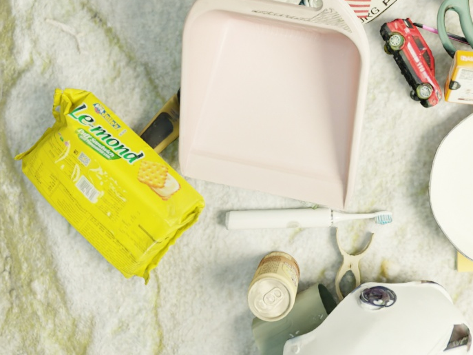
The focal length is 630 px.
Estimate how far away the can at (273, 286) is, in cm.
80.7
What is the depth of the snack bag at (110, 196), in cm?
81.3
